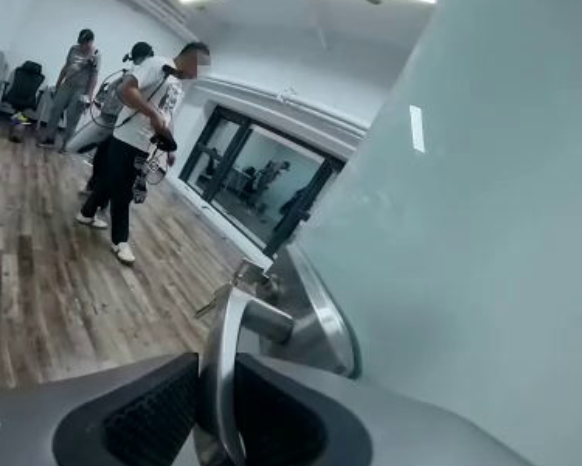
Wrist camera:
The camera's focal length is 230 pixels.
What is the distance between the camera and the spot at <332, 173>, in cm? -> About 293.9 centimetres
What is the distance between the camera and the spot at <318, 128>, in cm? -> About 268.2 centimetres
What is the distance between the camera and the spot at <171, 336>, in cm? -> About 109.0 centimetres
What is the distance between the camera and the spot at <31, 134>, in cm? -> About 167.5 centimetres
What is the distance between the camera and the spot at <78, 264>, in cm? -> About 95.6 centimetres
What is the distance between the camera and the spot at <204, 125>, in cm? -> About 354.2 centimetres
